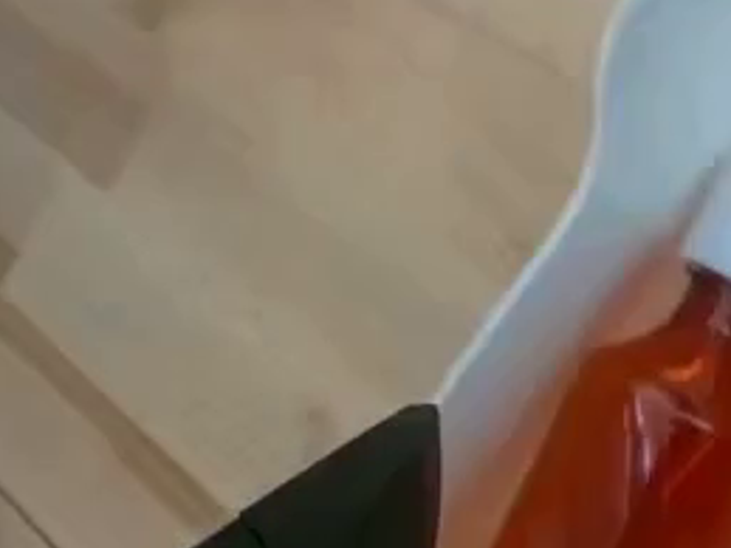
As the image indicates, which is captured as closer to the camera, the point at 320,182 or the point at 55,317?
the point at 320,182

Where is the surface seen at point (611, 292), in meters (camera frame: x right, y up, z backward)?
(0.045, -0.003, -0.162)

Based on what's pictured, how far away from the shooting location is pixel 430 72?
0.214 metres

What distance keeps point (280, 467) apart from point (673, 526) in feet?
0.350

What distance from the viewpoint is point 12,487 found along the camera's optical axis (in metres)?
0.277

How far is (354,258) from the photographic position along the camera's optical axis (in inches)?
8.71

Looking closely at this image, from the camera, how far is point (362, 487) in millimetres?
82

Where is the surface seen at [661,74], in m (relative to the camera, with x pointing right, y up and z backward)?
(0.042, 0.028, -0.125)

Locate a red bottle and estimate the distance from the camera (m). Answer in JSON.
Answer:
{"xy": [633, 495], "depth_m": 0.152}

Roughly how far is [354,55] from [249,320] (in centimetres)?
7.0

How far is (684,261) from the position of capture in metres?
0.155

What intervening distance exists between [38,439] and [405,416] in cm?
19.7

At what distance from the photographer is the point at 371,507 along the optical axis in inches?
3.09

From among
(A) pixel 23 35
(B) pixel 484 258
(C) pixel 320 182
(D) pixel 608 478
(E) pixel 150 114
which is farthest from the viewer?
(A) pixel 23 35

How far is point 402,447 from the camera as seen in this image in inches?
3.61

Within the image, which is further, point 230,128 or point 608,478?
point 230,128

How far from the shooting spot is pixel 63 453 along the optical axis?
26.8 cm

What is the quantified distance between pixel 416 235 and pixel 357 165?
0.024 meters
